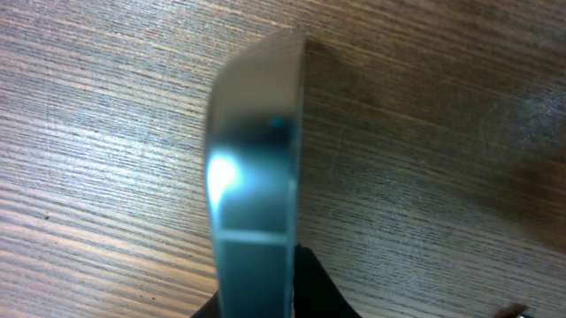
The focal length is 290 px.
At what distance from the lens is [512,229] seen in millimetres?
111

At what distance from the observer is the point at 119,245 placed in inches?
5.01

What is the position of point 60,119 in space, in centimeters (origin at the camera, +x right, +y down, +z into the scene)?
(-8.0, -1.4, 10.2)

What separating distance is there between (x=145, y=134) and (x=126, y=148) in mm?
10

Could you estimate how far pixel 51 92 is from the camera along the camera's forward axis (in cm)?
9.7

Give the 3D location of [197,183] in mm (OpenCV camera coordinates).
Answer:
(-33, 9, 110)

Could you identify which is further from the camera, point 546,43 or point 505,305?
point 505,305

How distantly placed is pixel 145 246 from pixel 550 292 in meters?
0.18

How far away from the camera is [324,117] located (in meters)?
0.10

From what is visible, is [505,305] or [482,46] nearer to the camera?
[482,46]

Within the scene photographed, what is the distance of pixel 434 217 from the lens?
0.11 metres

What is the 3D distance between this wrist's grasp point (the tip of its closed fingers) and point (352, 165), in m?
0.04

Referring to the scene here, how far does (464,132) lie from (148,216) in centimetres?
12.4

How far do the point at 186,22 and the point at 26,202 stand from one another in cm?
10.4

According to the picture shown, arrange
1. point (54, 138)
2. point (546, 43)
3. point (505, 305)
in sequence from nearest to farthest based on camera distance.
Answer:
point (546, 43) → point (54, 138) → point (505, 305)

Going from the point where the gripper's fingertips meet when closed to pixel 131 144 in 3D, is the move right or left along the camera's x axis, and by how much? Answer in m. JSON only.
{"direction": "left", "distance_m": 0.055}

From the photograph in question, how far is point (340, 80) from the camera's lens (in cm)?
9.0

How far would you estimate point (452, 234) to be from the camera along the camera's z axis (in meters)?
0.11

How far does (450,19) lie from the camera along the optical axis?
81 mm

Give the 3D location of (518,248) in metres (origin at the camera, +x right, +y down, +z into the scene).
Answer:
(0.095, 0.036, 0.115)

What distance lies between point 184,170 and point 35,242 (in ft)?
0.28

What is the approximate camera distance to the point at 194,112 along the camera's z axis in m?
0.10

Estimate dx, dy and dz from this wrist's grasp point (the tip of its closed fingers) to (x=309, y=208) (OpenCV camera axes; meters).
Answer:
(0.011, -0.015, 0.017)

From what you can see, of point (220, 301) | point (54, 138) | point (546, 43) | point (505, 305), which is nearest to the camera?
point (220, 301)

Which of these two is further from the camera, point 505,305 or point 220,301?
point 505,305

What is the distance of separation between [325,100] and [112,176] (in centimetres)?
8.6

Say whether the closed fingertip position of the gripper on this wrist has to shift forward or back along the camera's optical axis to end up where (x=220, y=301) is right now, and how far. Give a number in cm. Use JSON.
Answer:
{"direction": "back", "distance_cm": 4.0}
